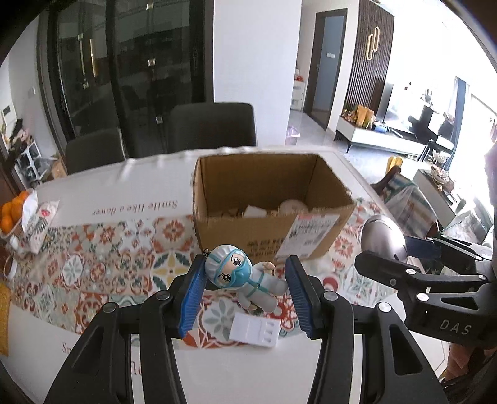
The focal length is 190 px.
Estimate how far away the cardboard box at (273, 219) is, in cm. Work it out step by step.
Physical size: about 19.4 cm
Opposite edges: (272, 153), (275, 261)
Size in the image = sqrt((275 - 272)^2 + (261 - 153)^2) = 108 px
Distance = focal length * physical size / size in the image = 190 * 19.4 / 108 = 34.1 cm
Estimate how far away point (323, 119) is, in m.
2.899
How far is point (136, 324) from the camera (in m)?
0.061
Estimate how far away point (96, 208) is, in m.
0.427
